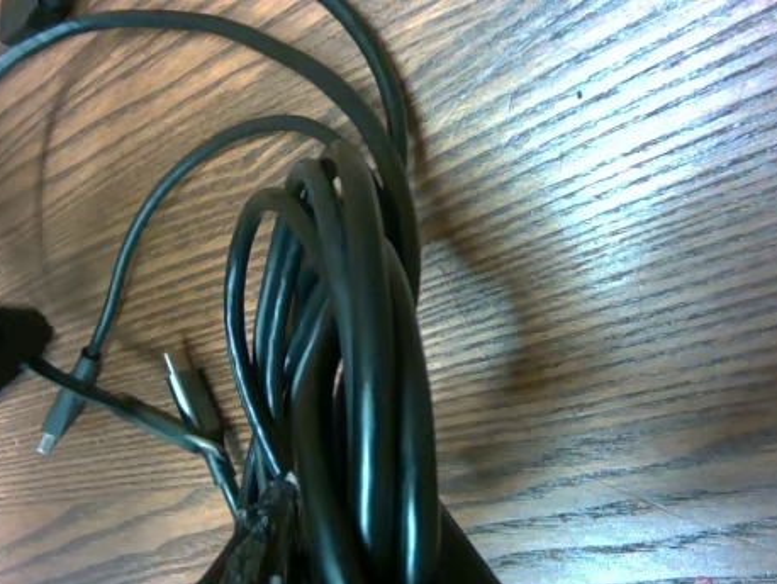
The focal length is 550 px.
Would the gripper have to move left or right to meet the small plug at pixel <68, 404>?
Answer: left
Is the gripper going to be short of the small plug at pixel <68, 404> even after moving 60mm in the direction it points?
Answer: yes
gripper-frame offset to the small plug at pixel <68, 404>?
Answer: 107mm to the left, then 45mm down, then 93mm forward
